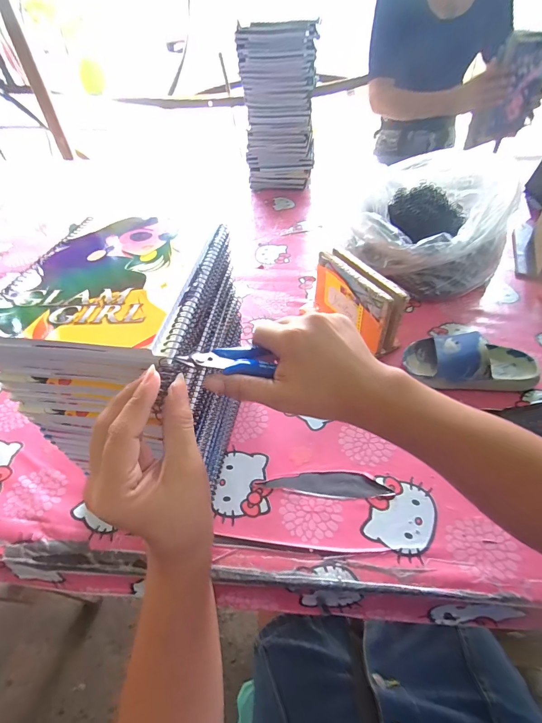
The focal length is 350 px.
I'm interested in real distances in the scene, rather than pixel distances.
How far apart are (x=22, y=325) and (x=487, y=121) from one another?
1.24 metres

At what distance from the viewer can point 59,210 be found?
3.242ft

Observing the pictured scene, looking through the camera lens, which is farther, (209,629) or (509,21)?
(509,21)

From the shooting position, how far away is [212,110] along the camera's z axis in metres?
1.55

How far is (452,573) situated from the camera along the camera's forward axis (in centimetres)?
33.6

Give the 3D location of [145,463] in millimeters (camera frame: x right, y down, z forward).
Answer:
(-88, 71, 246)

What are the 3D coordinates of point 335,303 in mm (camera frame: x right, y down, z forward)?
(102, -91, 556)

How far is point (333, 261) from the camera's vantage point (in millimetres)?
534

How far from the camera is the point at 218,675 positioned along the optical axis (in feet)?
0.86

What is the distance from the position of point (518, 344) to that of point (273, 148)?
2.507 feet

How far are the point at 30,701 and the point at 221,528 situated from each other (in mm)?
1141

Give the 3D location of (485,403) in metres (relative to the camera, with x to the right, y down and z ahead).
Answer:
(0.283, 0.055, 0.463)

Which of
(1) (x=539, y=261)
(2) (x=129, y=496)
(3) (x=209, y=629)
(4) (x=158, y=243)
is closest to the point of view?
(2) (x=129, y=496)

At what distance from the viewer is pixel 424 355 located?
51.8 cm

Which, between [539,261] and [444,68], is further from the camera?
[444,68]

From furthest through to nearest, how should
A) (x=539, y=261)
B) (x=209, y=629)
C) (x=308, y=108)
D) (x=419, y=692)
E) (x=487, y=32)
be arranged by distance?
1. (x=487, y=32)
2. (x=308, y=108)
3. (x=539, y=261)
4. (x=419, y=692)
5. (x=209, y=629)

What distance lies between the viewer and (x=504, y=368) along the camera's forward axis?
0.50 metres

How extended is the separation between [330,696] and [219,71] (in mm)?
1970

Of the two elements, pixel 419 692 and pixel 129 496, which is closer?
pixel 129 496

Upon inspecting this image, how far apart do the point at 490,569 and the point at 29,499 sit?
1.633ft

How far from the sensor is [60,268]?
12.30 inches

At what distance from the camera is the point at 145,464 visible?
0.806ft

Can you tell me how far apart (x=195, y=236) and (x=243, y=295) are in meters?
0.32
